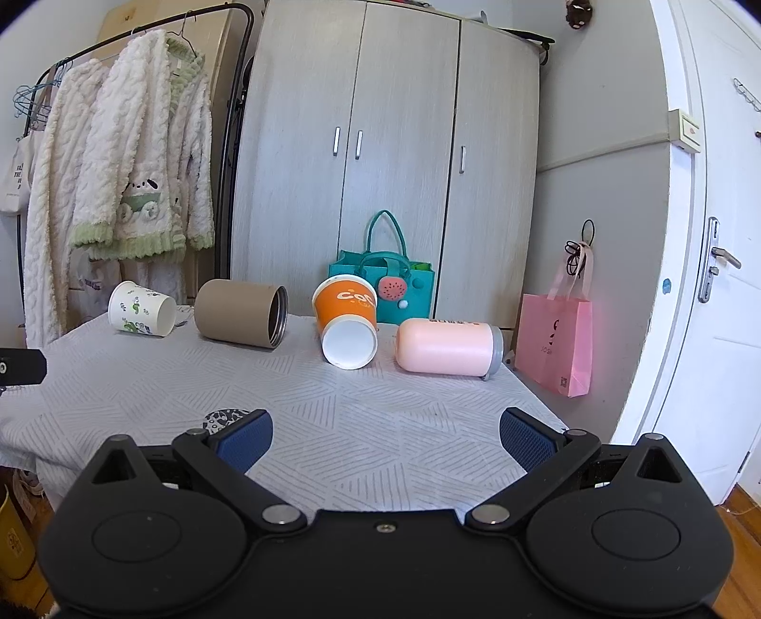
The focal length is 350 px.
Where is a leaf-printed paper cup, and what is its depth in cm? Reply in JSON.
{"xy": [141, 308], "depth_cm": 36.5}
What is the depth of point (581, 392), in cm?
85.7
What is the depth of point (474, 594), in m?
0.038
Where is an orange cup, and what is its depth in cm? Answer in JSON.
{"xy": [346, 320], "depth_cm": 36.0}
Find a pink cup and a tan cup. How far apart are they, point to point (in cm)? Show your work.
Pink cup: at (446, 346), depth ≈ 37.1 cm
Tan cup: at (238, 313), depth ≈ 37.7 cm
Offset across the image ≈ 23.4 cm
Depth offset = 37.7 - 37.1 = 0.6 cm
Total distance = √(offset across the image² + depth offset²) = √(23.4² + 0.6²) = 23.4 cm
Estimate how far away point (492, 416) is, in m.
0.308
